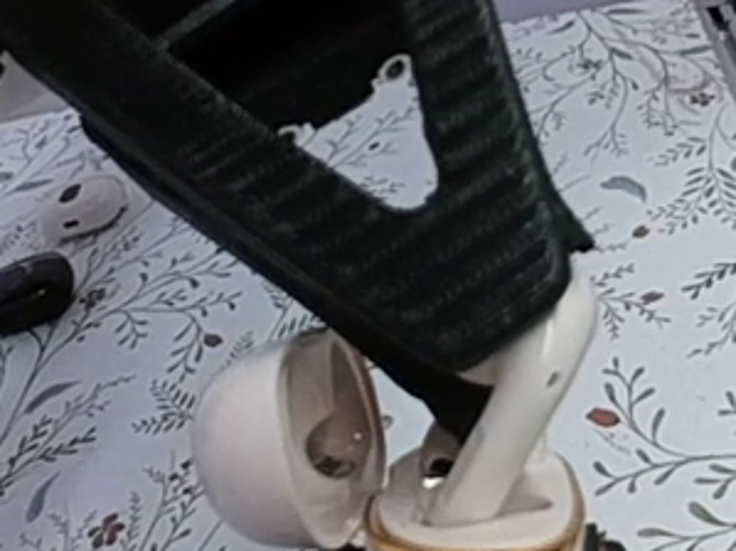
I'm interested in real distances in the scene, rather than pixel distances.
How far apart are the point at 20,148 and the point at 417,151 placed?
1.244ft

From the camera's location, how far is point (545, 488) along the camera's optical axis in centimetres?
8.1

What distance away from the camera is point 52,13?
88 millimetres

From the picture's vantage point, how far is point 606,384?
0.263 meters

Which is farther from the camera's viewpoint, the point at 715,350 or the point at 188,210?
the point at 715,350

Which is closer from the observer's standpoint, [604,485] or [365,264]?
[365,264]

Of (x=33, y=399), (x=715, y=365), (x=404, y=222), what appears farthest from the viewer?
(x=33, y=399)

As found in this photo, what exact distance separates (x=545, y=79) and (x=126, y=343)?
28.2cm

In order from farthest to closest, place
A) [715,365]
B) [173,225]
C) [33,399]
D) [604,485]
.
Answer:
[173,225], [33,399], [715,365], [604,485]

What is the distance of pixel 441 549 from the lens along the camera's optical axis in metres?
0.073

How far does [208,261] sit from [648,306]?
21.5 cm

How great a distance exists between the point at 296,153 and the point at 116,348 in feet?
0.998

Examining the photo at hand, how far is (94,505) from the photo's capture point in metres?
0.282

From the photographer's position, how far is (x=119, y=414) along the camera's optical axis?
32.3cm

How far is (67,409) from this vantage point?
33.5 centimetres

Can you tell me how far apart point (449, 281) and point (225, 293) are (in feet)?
1.012

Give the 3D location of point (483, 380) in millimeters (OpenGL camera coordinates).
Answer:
(11, -10, -80)

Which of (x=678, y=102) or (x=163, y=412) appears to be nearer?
(x=163, y=412)

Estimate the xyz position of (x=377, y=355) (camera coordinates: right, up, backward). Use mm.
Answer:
(1, -8, -88)

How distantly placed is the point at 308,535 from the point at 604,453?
182 millimetres

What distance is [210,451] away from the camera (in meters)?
0.079

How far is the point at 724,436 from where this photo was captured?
0.753 feet

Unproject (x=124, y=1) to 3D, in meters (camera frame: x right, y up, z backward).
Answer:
(-0.031, 0.033, -0.097)
